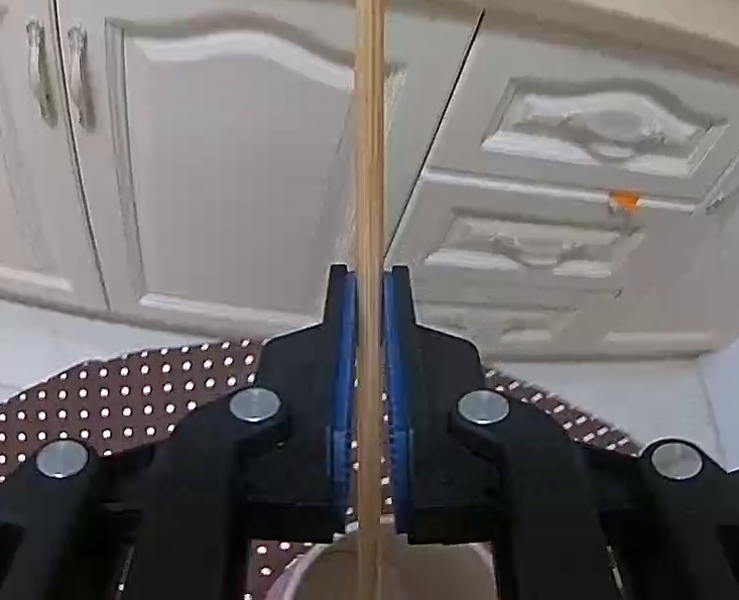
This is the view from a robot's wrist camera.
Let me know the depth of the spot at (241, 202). ~73.6 centimetres
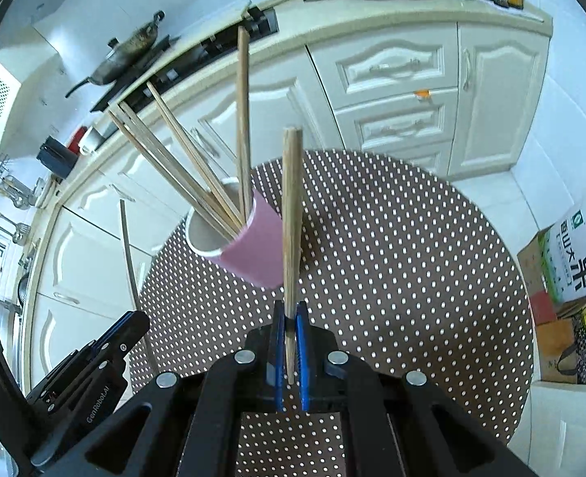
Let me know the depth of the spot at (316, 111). ~63.1 centimetres
